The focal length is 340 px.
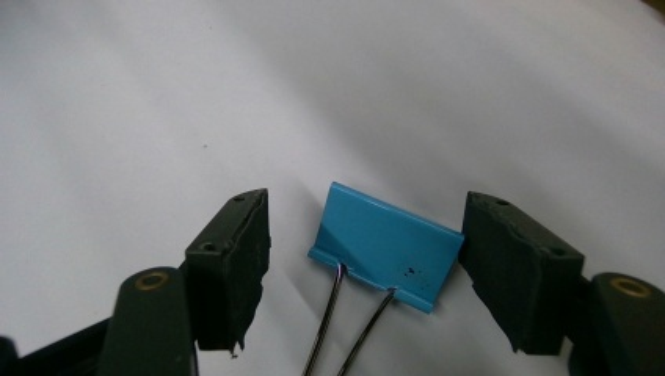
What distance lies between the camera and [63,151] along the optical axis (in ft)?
0.50

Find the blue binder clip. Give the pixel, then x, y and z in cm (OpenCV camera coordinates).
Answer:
(385,243), at (1.6, 1.7, 10.4)

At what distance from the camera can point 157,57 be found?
16.2 cm

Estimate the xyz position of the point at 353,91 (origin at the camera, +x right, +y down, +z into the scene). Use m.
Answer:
(0.009, -0.039, 0.138)

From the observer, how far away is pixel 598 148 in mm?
116

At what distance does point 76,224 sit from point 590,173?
195mm

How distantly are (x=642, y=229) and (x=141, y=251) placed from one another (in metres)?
0.17

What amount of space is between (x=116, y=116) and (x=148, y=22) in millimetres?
54

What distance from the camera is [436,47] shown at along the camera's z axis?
0.455 feet

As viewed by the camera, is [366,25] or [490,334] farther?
[366,25]

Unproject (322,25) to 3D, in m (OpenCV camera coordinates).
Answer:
(-0.004, -0.073, 0.152)

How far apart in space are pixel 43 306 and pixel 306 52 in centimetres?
14.6

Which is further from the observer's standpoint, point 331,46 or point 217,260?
point 331,46

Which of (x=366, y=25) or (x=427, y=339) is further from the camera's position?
(x=366, y=25)

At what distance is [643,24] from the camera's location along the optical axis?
0.13 metres

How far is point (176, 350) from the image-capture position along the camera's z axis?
0.158 feet

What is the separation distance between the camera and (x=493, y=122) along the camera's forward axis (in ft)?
0.41

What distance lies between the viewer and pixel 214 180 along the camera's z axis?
13.5 centimetres
